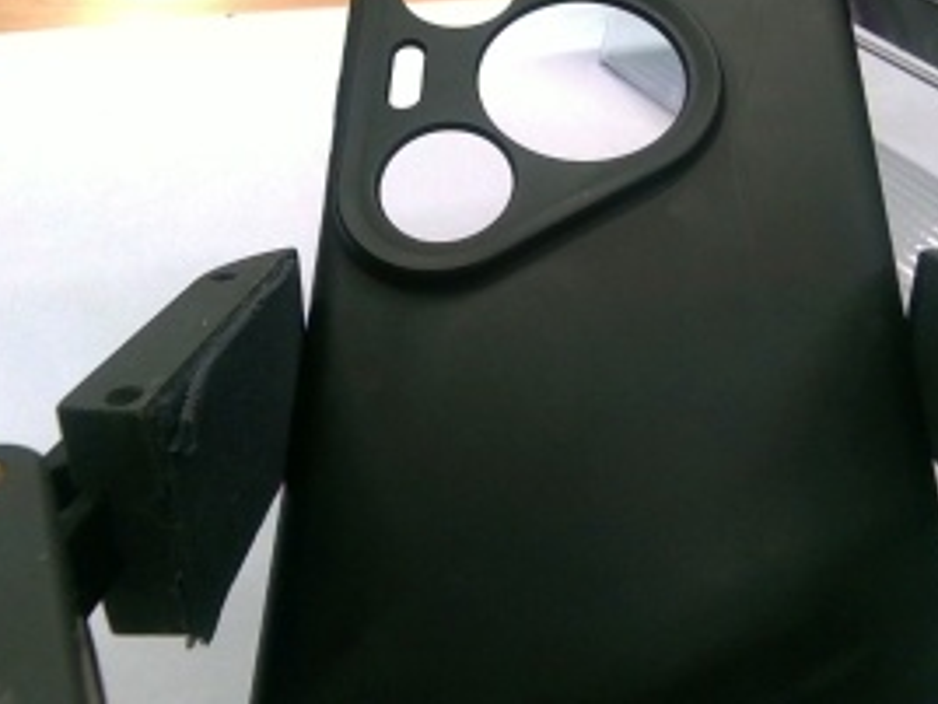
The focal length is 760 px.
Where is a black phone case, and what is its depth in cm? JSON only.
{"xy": [614, 516], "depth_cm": 7.6}
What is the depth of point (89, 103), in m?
0.296
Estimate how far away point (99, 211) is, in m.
0.249
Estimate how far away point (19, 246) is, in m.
0.231
